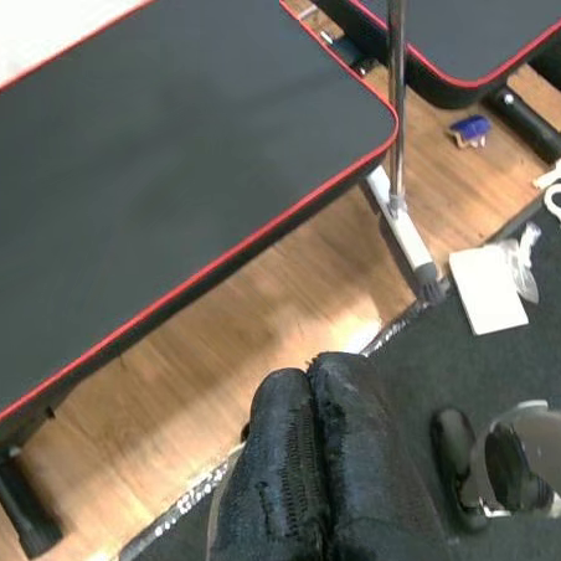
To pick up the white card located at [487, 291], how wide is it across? 9.3 centimetres.
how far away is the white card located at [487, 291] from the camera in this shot 84.6 centimetres.
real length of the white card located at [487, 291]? 14.3 centimetres.
